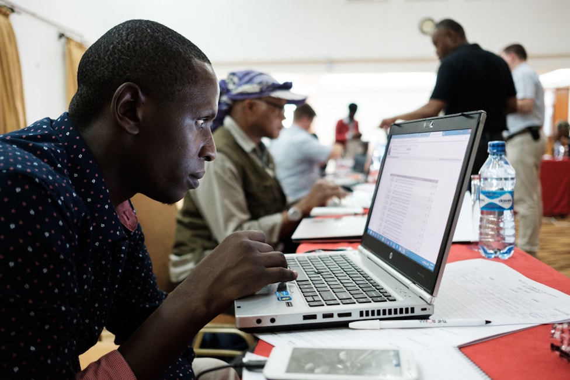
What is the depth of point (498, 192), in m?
1.121
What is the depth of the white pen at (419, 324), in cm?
62.6
